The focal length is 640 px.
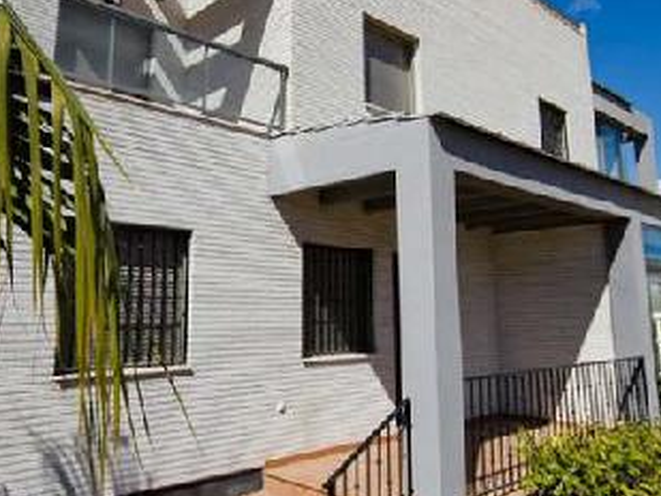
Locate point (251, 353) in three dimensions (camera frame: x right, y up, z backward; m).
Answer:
(-0.84, -1.07, -6.69)

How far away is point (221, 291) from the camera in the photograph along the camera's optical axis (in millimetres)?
6460

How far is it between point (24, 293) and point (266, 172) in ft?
9.60

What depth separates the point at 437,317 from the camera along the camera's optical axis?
18.2 feet

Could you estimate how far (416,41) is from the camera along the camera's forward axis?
951cm

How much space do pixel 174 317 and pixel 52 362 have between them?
1.26 metres

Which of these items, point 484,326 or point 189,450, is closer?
point 189,450

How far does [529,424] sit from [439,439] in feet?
15.3

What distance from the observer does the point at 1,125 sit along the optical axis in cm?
130

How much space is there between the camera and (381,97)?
358 inches

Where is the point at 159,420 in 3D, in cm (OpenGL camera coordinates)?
(-158, -156, -593)

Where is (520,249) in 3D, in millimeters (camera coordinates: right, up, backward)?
(3000, 22, -10541)

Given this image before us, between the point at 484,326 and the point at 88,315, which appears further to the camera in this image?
the point at 484,326

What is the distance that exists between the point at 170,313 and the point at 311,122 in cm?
296

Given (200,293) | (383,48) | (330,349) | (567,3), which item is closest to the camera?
(200,293)

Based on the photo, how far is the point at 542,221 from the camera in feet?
31.2

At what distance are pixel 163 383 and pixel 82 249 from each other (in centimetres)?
472

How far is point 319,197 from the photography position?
298 inches

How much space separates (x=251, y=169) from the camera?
6.92m

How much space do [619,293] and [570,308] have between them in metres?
0.82

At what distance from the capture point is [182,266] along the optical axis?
247 inches

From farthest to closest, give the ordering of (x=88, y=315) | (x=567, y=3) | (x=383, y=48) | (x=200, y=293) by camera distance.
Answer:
(x=567, y=3) → (x=383, y=48) → (x=200, y=293) → (x=88, y=315)

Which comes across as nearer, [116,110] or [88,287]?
[88,287]
